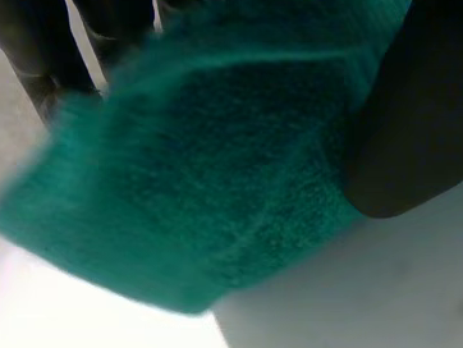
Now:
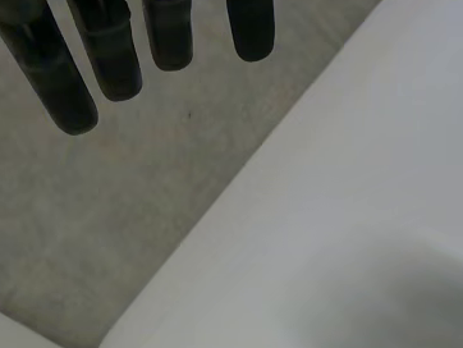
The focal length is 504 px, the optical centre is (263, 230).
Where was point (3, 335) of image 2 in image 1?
out of view
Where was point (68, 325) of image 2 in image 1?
out of view
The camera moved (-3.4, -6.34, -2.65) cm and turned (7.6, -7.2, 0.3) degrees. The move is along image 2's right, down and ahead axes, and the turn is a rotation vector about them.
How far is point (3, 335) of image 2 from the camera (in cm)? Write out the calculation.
In image 1: out of view, so can't triangulate
Depth ≈ 61.5 cm
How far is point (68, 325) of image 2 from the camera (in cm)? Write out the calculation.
In image 1: out of view, so can't triangulate
Depth ≈ 69.5 cm
